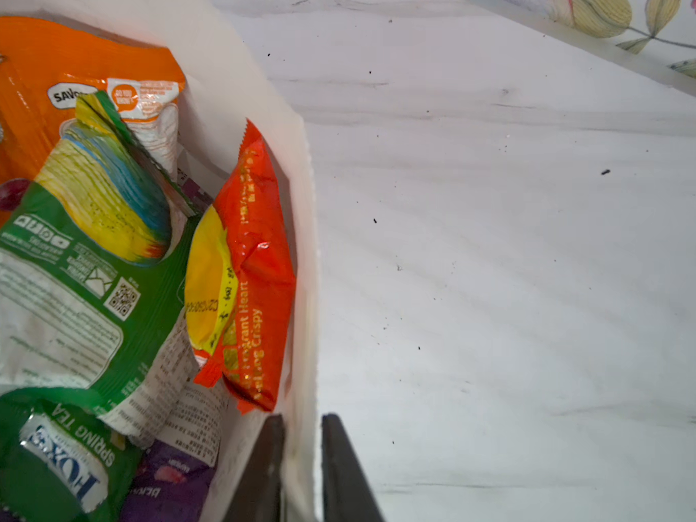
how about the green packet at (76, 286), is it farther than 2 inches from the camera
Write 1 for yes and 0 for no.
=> 1
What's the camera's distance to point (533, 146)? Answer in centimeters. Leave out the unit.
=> 35.4
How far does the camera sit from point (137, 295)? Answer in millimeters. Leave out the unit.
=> 122
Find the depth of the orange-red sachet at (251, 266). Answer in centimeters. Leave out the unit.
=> 11.0
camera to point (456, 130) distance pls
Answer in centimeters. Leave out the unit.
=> 35.2
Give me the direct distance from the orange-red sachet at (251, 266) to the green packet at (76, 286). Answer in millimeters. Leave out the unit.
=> 60
